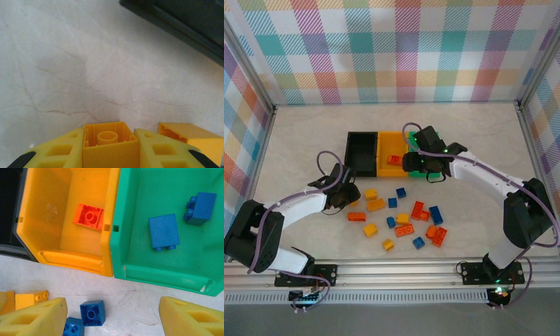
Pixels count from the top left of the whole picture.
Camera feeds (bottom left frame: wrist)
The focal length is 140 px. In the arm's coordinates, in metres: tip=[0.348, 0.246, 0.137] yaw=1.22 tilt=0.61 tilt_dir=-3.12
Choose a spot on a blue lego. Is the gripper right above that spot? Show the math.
Blue lego: at (93, 312)
Going straight down, the gripper lands at: (132, 283)
Offset right in the picture ≈ -0.058 m
Offset up in the picture ≈ -0.042 m
Picture right, in the arm's axes = (cos(yaw), sin(yaw)) = (cos(1.22), sin(1.22)) = (0.344, 0.939)
Picture up, in the arm's axes = (-sin(yaw), cos(yaw)) = (-0.939, 0.344)
Move = offset right × picture right + offset up × picture up = -0.058 × (0.344, 0.939) + (-0.042) × (-0.939, 0.344) = (0.019, -0.069) m
Target = tip + move = (0.348, 0.246) + (0.019, -0.069) = (0.367, 0.177) m
Length of the move = √(0.019² + (-0.069)²) = 0.072 m
Lined up (within 0.02 m)? 0.072 ≥ 0.02, so no
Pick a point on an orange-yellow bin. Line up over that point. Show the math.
Orange-yellow bin: at (70, 260)
Going straight down, the gripper lands at: (132, 283)
Offset right in the picture ≈ -0.080 m
Offset up in the picture ≈ 0.037 m
Picture right, in the arm's axes = (cos(yaw), sin(yaw)) = (cos(1.22), sin(1.22)) = (0.344, 0.939)
Picture up, in the arm's axes = (-sin(yaw), cos(yaw)) = (-0.939, 0.344)
Move = offset right × picture right + offset up × picture up = -0.080 × (0.344, 0.939) + 0.037 × (-0.939, 0.344) = (-0.062, -0.062) m
Target = tip + move = (0.348, 0.246) + (-0.062, -0.062) = (0.286, 0.184) m
Length of the move = √((-0.062)² + (-0.062)²) = 0.088 m
Lined up already (within 0.02 m)? 0.088 ≥ 0.02, so no
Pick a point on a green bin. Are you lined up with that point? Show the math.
Green bin: at (120, 262)
Going straight down, the gripper lands at: (132, 283)
Offset right in the picture ≈ -0.006 m
Offset up in the picture ≈ 0.031 m
Picture right, in the arm's axes = (cos(yaw), sin(yaw)) = (cos(1.22), sin(1.22)) = (0.344, 0.939)
Picture up, in the arm's axes = (-sin(yaw), cos(yaw)) = (-0.939, 0.344)
Move = offset right × picture right + offset up × picture up = -0.006 × (0.344, 0.939) + 0.031 × (-0.939, 0.344) = (-0.031, 0.005) m
Target = tip + move = (0.348, 0.246) + (-0.031, 0.005) = (0.317, 0.251) m
Length of the move = √((-0.031)² + 0.005²) = 0.031 m
Lined up (within 0.02 m)? 0.031 ≥ 0.02, so no
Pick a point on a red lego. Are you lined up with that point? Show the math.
Red lego: at (89, 216)
Going straight down, the gripper lands at: (132, 283)
Offset right in the picture ≈ -0.060 m
Offset up in the picture ≈ 0.104 m
Picture right, in the arm's axes = (cos(yaw), sin(yaw)) = (cos(1.22), sin(1.22)) = (0.344, 0.939)
Picture up, in the arm's axes = (-sin(yaw), cos(yaw)) = (-0.939, 0.344)
Move = offset right × picture right + offset up × picture up = -0.060 × (0.344, 0.939) + 0.104 × (-0.939, 0.344) = (-0.118, -0.021) m
Target = tip + move = (0.348, 0.246) + (-0.118, -0.021) = (0.230, 0.225) m
Length of the move = √((-0.118)² + (-0.021)²) = 0.120 m
Lined up (within 0.02 m)? 0.120 ≥ 0.02, so no
